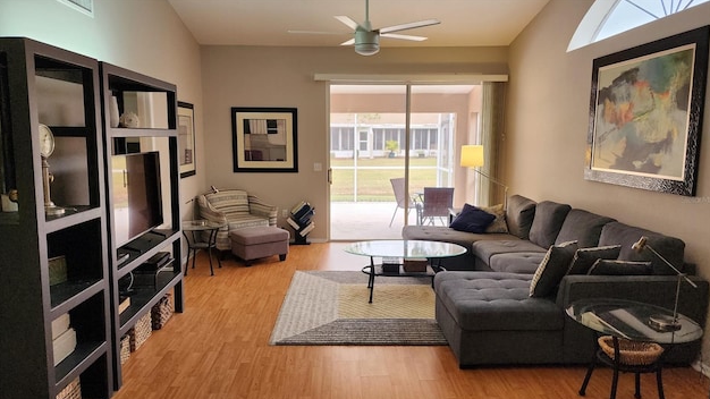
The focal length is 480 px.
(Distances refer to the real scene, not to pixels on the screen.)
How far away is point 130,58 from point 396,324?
3.32m

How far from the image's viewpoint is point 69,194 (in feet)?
9.66

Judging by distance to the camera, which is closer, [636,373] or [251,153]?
[636,373]

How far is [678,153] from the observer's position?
3416 mm

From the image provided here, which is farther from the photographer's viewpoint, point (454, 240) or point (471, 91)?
point (471, 91)

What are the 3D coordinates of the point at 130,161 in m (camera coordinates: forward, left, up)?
(3.41, 1.58, 0.27)

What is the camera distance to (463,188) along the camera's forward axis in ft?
23.7

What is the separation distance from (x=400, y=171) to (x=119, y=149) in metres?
3.99

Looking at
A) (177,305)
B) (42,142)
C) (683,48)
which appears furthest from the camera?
(177,305)

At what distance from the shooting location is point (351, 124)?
6.95 m

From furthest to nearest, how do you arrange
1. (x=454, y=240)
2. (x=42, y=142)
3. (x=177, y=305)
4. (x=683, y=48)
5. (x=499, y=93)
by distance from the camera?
(x=499, y=93), (x=454, y=240), (x=177, y=305), (x=683, y=48), (x=42, y=142)

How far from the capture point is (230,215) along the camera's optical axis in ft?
21.2

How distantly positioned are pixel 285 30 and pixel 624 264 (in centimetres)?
475

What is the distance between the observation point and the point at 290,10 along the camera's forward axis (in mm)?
5629

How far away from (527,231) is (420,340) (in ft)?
7.59

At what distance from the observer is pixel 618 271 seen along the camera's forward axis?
3.14 metres

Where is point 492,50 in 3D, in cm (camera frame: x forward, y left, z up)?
(670, -190, 206)

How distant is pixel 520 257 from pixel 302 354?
7.12ft

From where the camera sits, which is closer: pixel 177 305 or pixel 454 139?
pixel 177 305

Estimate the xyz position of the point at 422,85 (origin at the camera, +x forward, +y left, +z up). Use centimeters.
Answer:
(684, -95, 161)

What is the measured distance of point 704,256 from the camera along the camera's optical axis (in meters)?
3.17

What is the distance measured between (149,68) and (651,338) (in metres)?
4.70

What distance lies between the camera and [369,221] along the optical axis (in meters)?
7.38
